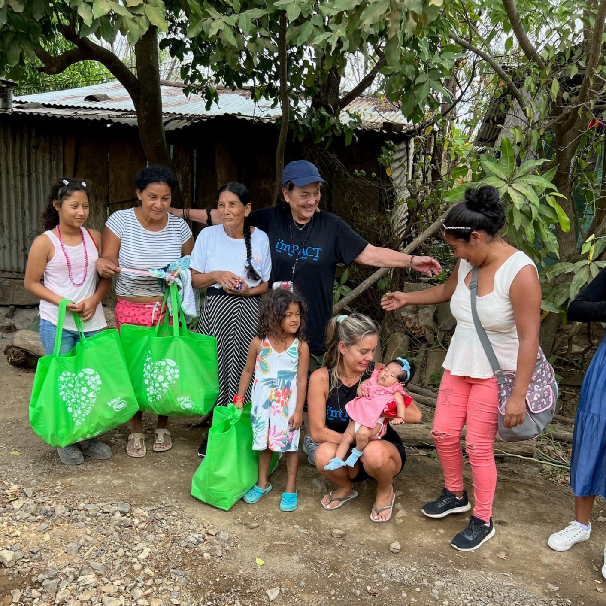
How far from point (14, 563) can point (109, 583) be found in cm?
48

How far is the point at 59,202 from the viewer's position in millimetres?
3484

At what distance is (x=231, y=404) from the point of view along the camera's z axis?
3.31 meters

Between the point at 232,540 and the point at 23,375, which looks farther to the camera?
the point at 23,375

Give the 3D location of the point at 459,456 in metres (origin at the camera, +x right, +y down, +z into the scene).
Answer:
(0.83, 0.81, 3.14)

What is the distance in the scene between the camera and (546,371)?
2.88 meters

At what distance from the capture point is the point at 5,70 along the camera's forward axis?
398 cm

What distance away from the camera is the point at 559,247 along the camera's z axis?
4.33 m

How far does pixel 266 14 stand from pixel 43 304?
2181 millimetres

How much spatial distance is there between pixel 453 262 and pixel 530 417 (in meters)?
3.21

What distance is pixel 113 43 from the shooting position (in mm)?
3016

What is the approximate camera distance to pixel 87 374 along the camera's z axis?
339 cm

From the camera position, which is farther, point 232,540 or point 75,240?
point 75,240

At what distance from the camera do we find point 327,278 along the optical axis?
11.5ft

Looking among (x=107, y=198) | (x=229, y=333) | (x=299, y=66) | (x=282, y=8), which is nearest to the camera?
(x=282, y=8)

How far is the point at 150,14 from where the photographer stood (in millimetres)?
2953

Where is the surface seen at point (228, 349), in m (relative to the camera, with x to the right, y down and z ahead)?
(-0.46, 0.29, 3.65)

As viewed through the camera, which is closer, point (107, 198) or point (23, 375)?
point (23, 375)

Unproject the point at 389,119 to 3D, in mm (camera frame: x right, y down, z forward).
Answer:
(1055, -2222, 7164)

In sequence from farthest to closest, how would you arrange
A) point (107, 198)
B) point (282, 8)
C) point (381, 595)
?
1. point (107, 198)
2. point (282, 8)
3. point (381, 595)

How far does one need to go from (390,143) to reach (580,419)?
384 centimetres

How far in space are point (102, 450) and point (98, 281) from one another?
42.4 inches

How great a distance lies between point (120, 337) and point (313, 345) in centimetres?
120
